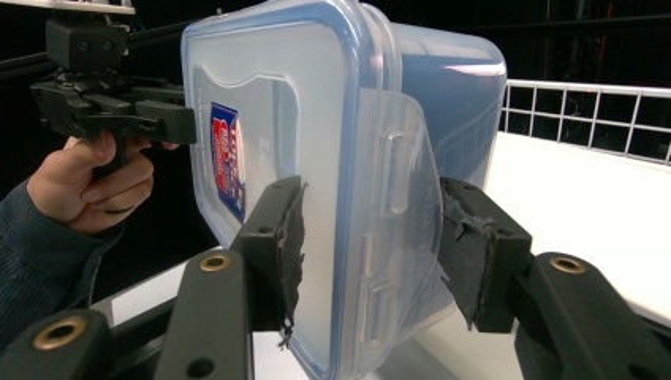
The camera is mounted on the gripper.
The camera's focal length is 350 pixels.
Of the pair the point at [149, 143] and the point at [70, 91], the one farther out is the point at [149, 143].
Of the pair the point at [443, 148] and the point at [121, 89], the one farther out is the point at [121, 89].
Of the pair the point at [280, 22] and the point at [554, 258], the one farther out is the point at [280, 22].
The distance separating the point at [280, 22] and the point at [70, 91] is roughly 8.4 in.
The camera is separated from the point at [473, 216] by 3.2 in.
